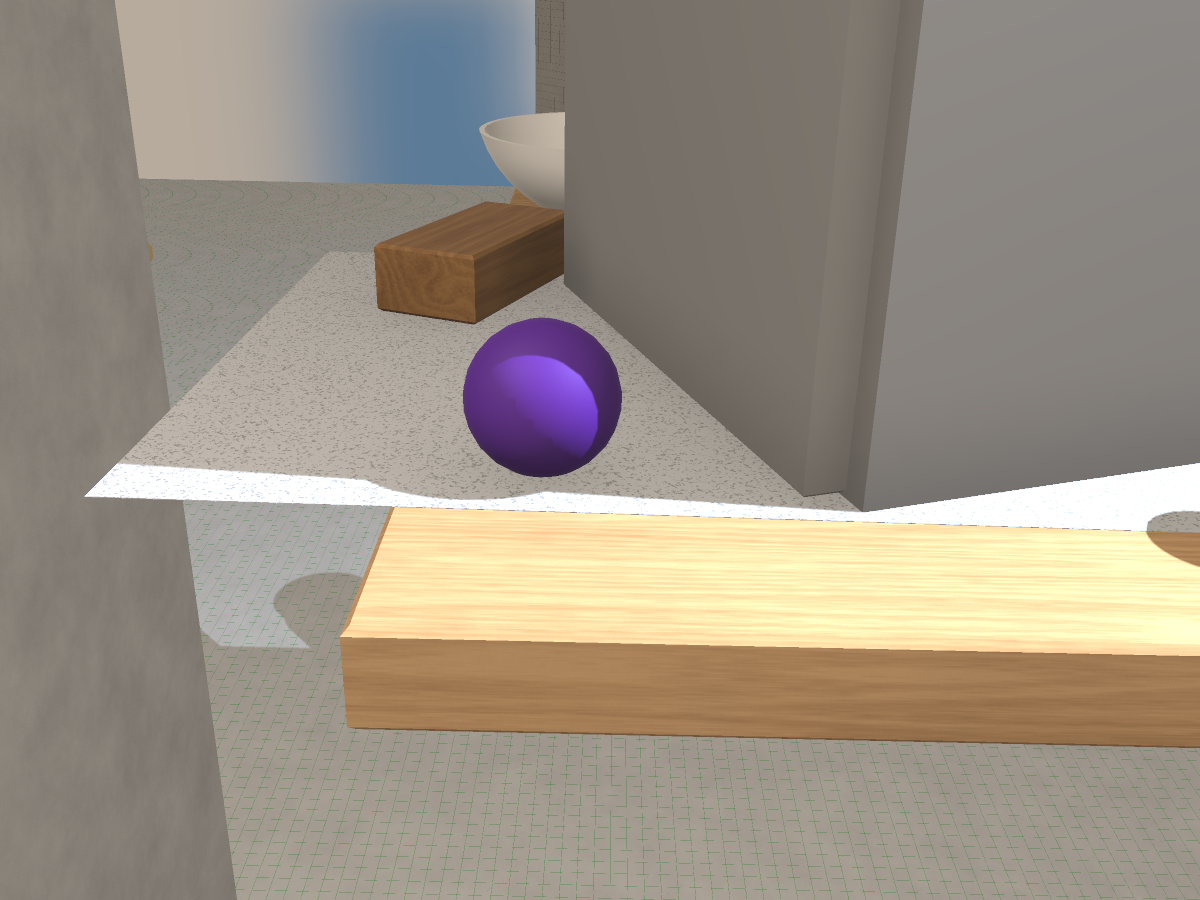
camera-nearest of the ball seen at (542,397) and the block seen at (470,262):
The ball
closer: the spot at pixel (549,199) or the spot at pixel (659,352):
The spot at pixel (659,352)
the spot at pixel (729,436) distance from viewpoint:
39 cm
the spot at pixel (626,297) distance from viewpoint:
46 cm
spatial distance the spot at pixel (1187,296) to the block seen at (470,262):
26 cm
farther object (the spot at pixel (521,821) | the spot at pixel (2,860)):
The spot at pixel (521,821)
